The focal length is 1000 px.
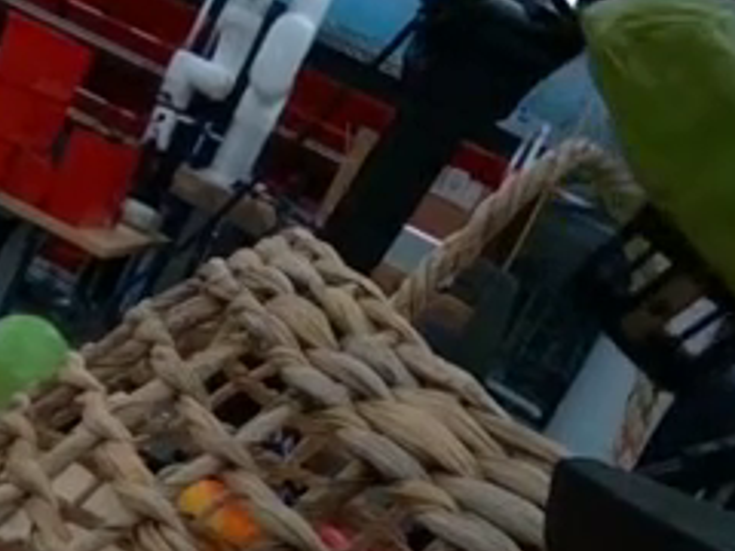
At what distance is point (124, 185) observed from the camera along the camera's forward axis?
2335 millimetres

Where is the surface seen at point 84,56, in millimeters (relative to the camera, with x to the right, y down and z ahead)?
(-635, -496, 2184)

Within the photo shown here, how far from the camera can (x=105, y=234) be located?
230.1cm

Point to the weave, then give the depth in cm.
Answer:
(252, 540), 16.8 cm

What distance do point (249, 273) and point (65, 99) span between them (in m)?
2.10

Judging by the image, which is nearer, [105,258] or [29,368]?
[29,368]

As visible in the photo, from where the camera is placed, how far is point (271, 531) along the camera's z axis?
0.16 metres

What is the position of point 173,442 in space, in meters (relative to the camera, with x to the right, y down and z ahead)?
(-0.038, 0.033, 0.190)

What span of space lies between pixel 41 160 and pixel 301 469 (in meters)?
2.18

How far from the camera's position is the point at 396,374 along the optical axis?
205 mm

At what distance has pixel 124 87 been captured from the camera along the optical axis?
3.54 m

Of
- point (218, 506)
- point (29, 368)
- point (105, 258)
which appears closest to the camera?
point (218, 506)

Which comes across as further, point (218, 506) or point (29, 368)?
point (29, 368)

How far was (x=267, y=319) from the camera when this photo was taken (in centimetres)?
20.9

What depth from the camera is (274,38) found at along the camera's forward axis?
8.011 feet

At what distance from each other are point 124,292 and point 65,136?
0.57 metres

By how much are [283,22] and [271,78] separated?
0.433 ft

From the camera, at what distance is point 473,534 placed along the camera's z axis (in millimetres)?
170
